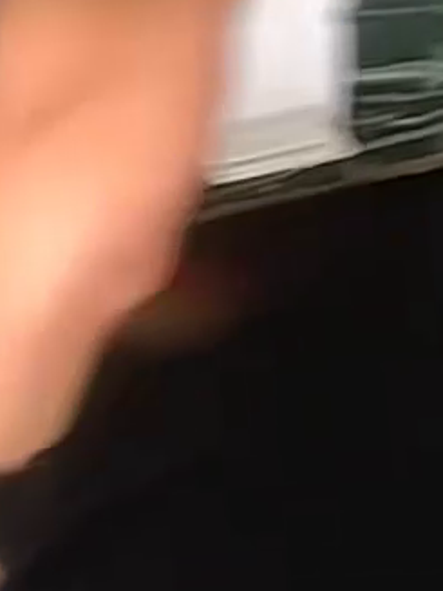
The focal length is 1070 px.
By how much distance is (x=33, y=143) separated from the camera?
0.707 feet

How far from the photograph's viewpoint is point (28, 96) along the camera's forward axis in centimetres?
21.2

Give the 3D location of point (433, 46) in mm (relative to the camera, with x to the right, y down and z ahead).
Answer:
(73, -85, 358)

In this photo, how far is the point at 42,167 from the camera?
8.59 inches

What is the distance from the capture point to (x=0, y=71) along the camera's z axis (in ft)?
0.71

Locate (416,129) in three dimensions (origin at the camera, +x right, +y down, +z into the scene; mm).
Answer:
(68, -58, 364)

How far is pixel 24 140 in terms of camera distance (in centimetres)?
21.5

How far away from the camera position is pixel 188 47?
22.8 centimetres

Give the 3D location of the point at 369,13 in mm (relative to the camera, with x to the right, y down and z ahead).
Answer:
(50, -95, 352)

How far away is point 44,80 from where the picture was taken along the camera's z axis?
21.0 centimetres

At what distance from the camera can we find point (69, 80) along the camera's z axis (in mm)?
211

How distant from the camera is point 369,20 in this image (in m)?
0.35
